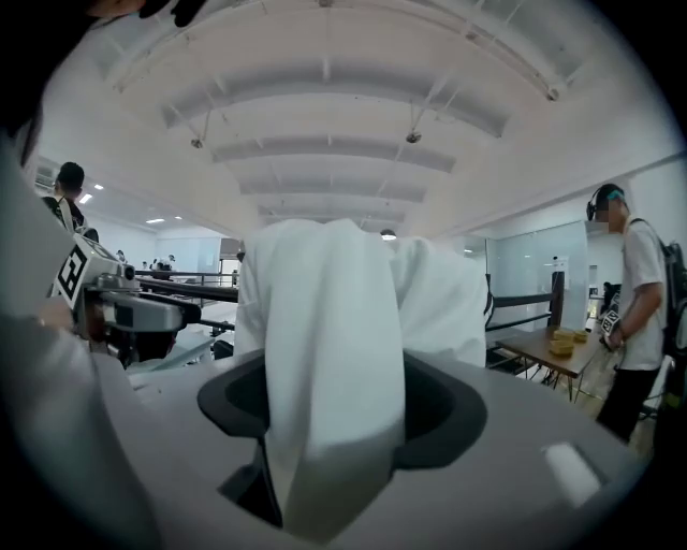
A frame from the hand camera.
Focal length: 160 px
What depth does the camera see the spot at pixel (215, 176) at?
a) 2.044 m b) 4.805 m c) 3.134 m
c) 3.134 m
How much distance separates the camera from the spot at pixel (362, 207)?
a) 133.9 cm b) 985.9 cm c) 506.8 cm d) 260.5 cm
c) 506.8 cm
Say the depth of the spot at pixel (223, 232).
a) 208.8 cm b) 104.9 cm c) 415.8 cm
c) 415.8 cm
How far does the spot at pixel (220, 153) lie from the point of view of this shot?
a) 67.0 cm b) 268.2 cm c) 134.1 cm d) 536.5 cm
b) 268.2 cm
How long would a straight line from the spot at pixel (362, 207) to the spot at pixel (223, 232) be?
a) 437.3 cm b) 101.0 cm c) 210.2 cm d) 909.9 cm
a) 437.3 cm
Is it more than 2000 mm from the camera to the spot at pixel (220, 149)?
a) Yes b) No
a) Yes
